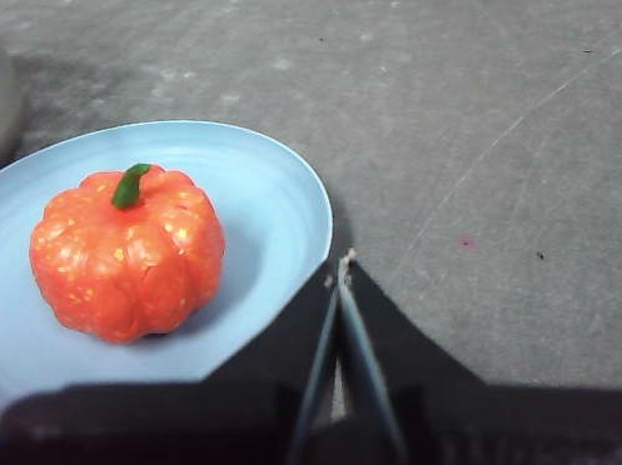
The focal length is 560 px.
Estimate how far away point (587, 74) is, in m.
0.437
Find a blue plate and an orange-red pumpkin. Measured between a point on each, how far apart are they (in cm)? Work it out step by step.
Blue plate: at (267, 188), depth ≈ 32.9 cm
Orange-red pumpkin: at (128, 255), depth ≈ 22.3 cm
Gap across the image ≈ 4.7 cm
Depth gap = 32.9 − 22.3 = 10.6 cm
Straight-line distance = √(gap across the image² + depth gap²) = √(4.7² + 10.6²) = 11.6 cm
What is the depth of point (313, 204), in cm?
30.2
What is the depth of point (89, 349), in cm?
25.0
